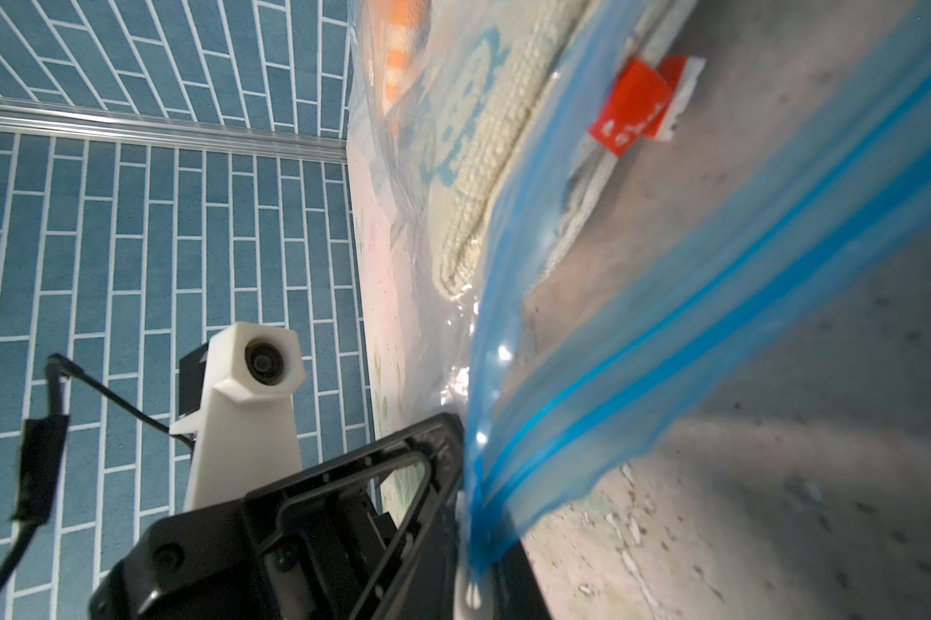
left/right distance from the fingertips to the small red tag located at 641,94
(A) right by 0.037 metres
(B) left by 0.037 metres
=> (A) right by 0.037 metres
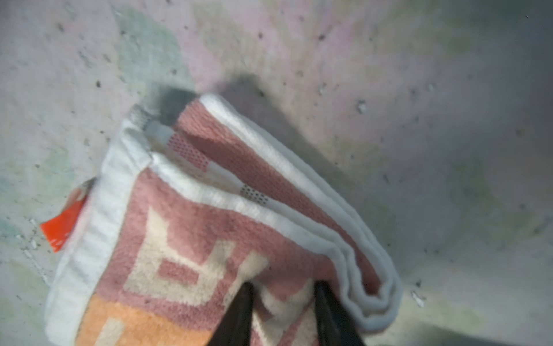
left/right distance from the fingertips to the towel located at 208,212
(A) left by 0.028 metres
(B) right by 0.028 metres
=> (A) left by 0.028 metres
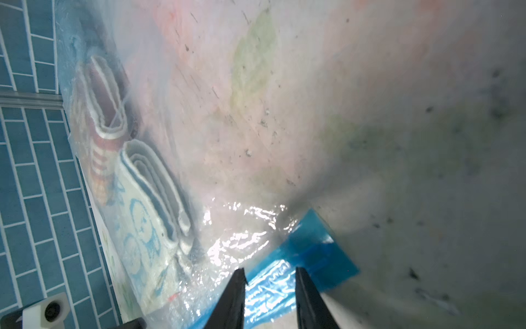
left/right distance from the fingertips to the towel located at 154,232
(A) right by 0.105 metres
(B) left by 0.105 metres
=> (B) left by 0.105 metres
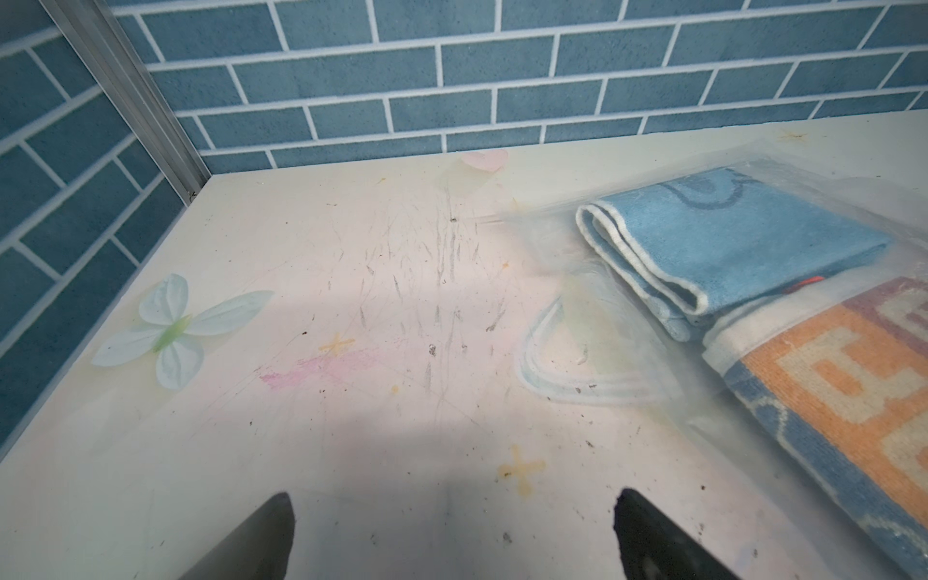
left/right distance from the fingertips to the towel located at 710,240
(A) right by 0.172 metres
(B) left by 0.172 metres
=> (A) right by 0.172 metres
